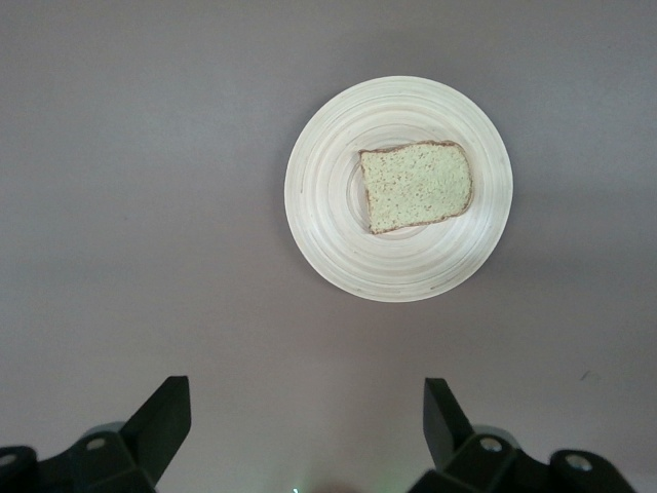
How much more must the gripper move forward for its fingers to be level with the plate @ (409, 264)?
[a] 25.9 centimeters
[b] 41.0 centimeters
[b] 41.0 centimeters
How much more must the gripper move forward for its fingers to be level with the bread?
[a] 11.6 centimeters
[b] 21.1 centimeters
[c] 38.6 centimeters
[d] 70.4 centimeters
[c] 38.6 centimeters
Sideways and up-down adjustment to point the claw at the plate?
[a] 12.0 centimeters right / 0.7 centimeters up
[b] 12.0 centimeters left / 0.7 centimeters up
[a] 12.0 centimeters right / 0.7 centimeters up
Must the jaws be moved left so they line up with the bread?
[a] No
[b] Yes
[a] No
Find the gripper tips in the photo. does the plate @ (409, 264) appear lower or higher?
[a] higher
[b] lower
[a] higher
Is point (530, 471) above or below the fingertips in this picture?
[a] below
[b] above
[a] below
